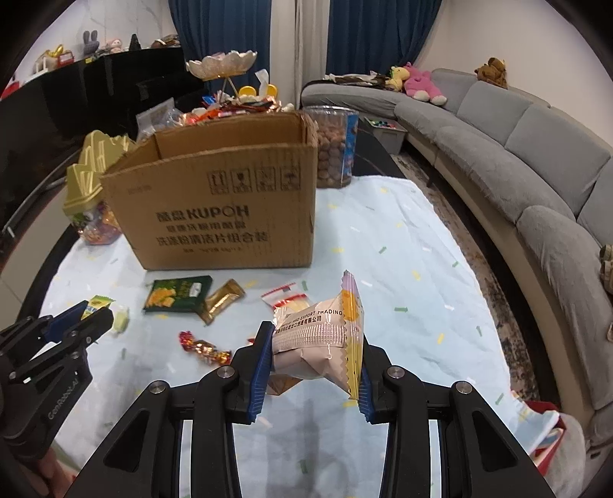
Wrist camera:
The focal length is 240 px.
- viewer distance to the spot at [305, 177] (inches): 7.6
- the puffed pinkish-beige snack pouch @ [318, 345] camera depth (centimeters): 8.5
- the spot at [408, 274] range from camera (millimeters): 281
